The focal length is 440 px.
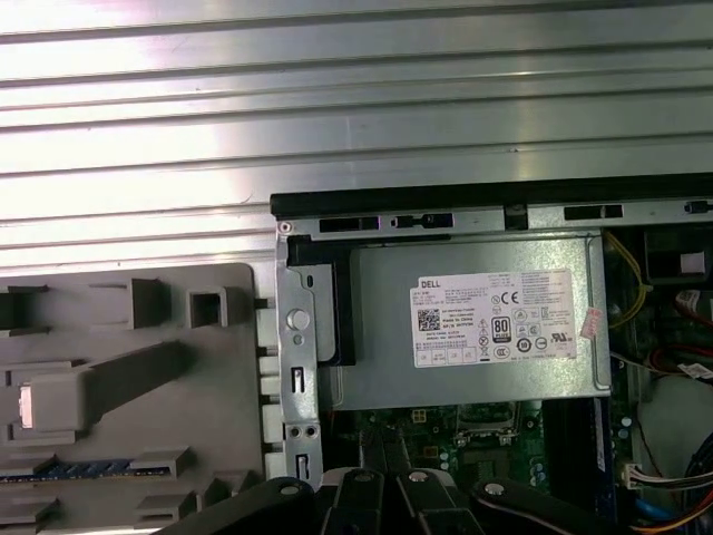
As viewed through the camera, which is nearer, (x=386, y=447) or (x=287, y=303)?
(x=386, y=447)

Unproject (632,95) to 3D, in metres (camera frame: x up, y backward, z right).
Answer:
(0.152, -0.373, 0.236)

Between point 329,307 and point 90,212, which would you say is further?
point 90,212

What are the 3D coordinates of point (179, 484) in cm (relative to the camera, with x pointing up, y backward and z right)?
(-17.2, -35.6, -14.4)

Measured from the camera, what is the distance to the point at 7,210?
373mm

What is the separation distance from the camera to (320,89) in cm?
37.4

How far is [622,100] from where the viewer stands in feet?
1.222

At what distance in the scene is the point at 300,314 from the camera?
196 millimetres

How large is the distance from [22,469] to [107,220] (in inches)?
8.04

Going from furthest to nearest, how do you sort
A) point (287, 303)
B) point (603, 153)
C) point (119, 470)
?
point (603, 153) → point (119, 470) → point (287, 303)

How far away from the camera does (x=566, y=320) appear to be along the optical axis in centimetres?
20.8

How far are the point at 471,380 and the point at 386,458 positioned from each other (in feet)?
0.284

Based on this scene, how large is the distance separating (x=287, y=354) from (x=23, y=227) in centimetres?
31.9

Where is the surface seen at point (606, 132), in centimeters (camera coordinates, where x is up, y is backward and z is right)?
(12.0, -37.2, 21.3)

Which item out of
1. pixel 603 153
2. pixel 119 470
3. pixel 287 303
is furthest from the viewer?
pixel 603 153

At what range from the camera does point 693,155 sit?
14.59 inches

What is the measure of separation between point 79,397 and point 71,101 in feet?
0.922

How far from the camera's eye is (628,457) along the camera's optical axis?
1.133ft

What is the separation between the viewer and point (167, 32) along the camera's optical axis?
0.376 m

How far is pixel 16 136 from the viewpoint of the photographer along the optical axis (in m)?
0.375

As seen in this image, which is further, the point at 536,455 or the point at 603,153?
the point at 603,153

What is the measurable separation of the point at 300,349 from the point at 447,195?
0.095 metres

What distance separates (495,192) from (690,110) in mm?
301
